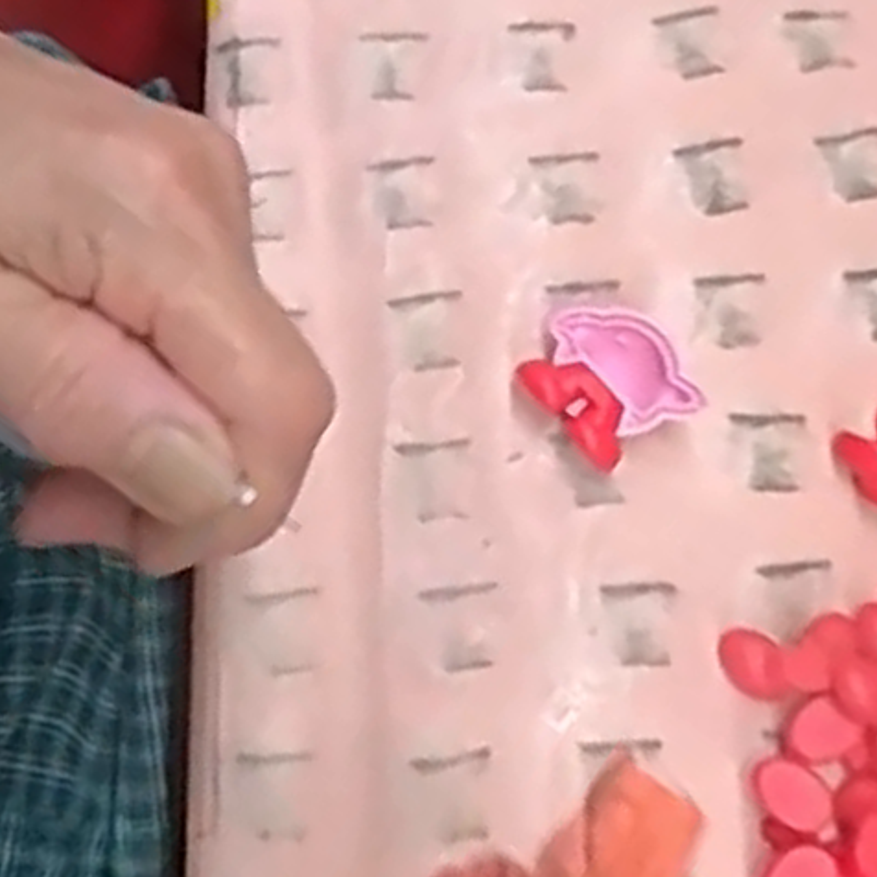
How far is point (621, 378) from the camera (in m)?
0.324
